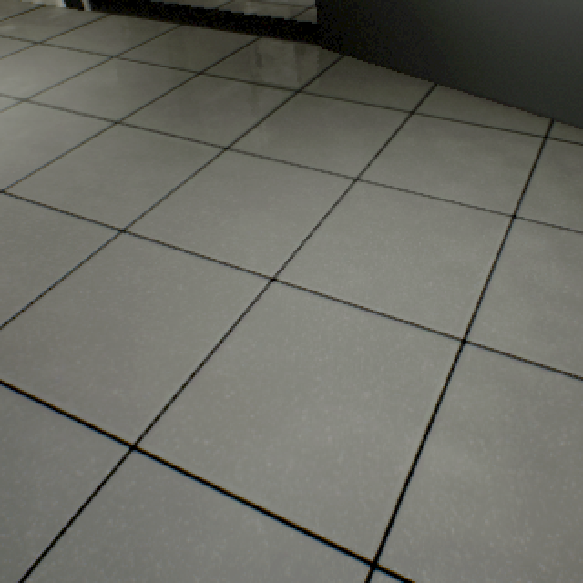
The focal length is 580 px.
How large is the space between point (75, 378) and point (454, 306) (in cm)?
85

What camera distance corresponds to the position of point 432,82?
2.28 m

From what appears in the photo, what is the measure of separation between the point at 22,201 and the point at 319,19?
57.0 inches

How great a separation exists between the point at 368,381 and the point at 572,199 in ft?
2.91

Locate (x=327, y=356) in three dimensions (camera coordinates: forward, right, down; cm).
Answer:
(133, 9, 13)

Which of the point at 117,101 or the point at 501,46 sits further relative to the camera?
the point at 117,101

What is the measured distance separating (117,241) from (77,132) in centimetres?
74

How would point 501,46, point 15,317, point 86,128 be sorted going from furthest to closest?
point 86,128
point 501,46
point 15,317

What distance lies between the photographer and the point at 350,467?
1.14 meters

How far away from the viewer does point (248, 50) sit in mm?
2686

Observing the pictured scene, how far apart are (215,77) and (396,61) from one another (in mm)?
789

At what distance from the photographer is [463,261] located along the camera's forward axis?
58.7 inches

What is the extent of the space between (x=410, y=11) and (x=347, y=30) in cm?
38

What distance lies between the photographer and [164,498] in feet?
3.77

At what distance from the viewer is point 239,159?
1961 mm

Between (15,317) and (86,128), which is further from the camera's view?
(86,128)

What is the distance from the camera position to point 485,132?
6.40 ft

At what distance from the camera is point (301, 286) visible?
1.49m

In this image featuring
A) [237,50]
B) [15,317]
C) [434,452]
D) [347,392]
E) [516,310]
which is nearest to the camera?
[434,452]

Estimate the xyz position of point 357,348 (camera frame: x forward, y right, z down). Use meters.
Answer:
(1.33, 0.15, 0.12)

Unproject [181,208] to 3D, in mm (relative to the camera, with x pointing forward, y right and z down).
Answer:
(1784, -322, -261)

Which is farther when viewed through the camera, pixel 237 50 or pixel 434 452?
pixel 237 50

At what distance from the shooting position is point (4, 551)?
44.2 inches
